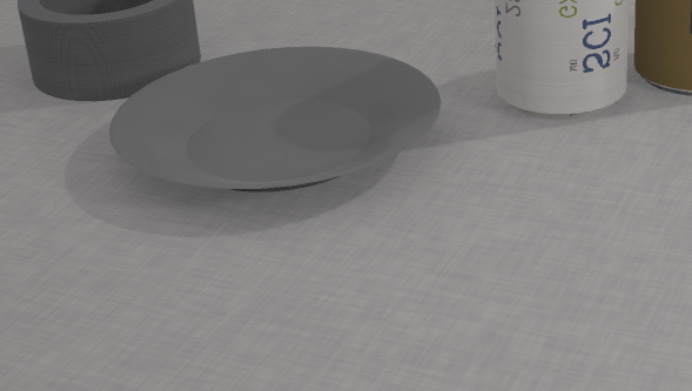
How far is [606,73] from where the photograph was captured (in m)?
0.680

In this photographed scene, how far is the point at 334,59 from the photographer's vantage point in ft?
2.443

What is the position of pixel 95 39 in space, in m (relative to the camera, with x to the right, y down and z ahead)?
(-0.140, -0.087, 0.743)

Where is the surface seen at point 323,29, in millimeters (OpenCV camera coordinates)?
(-14, -104, 832)

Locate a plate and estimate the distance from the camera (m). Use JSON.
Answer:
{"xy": [275, 118], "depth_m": 0.713}

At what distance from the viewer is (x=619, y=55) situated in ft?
2.242

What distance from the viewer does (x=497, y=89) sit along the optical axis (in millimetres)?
714

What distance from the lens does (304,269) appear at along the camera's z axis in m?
0.582

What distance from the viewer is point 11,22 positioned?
0.886 m

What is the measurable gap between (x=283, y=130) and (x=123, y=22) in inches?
4.68

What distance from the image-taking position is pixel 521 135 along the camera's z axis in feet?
2.232

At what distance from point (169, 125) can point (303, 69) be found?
0.288ft

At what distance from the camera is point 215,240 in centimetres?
61.1
